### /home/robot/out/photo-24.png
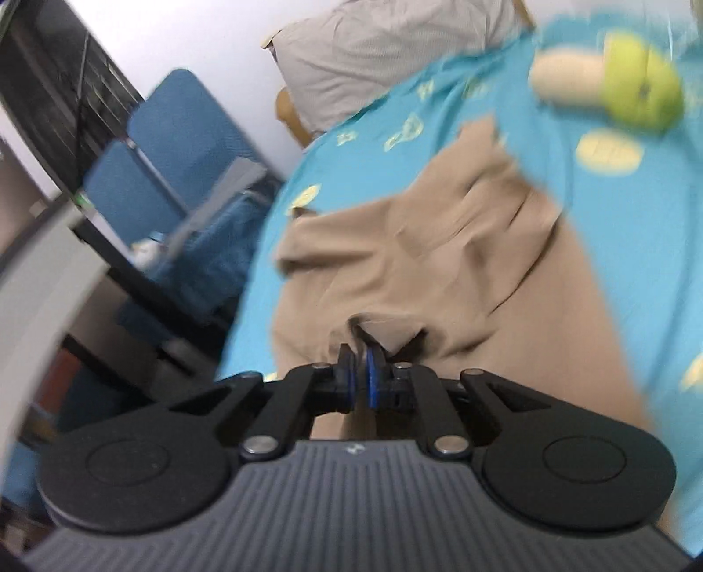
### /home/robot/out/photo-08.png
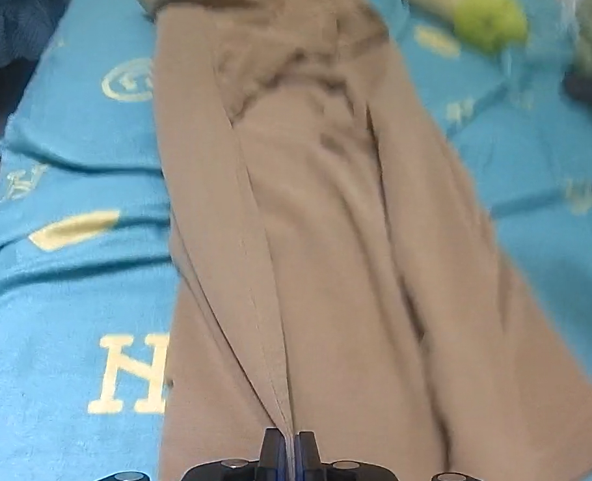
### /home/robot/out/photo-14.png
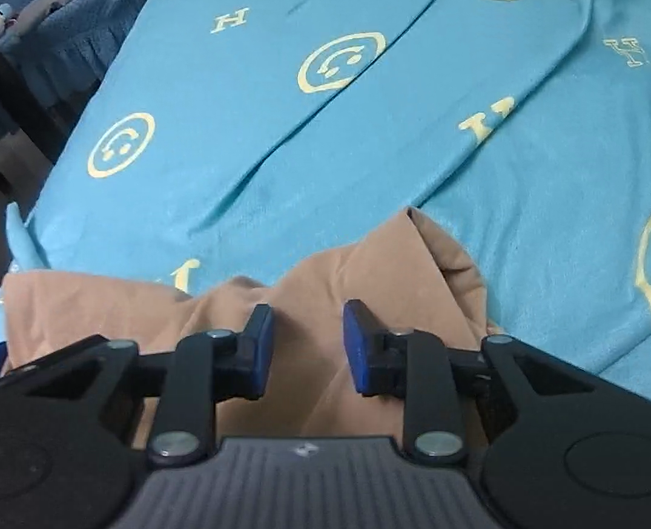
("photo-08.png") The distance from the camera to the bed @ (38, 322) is 0.242 metres.
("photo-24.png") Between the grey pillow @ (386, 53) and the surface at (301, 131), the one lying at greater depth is the surface at (301, 131).
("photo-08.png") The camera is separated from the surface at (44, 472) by 0.186 metres.
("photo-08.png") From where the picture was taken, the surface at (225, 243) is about 0.256 metres away.
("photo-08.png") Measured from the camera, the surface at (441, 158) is 0.325 metres away.
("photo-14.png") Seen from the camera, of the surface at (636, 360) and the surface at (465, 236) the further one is the surface at (465, 236).
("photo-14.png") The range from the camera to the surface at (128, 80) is 0.436 metres.
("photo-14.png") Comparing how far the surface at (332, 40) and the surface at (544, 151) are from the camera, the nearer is the surface at (544, 151).
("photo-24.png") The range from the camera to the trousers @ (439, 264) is 0.179 metres.
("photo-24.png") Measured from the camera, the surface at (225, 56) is 0.865 metres away.
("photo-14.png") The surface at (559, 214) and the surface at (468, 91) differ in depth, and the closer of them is the surface at (559, 214).
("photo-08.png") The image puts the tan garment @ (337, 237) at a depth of 0.280 metres.
